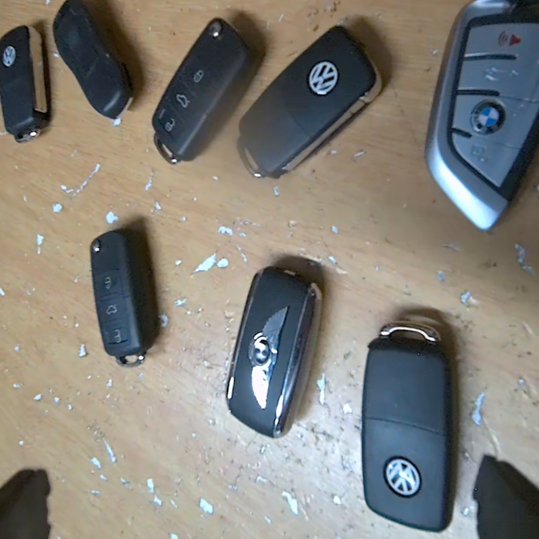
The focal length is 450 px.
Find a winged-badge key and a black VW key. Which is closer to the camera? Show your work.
Winged-badge key: pixel (267, 348), depth ≈ 19.2 cm
Black VW key: pixel (411, 433), depth ≈ 16.4 cm
Depths: 16.4 < 19.2
Closer to the camera: black VW key
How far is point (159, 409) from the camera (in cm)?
24.6
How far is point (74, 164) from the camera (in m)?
0.284
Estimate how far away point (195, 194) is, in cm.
23.7
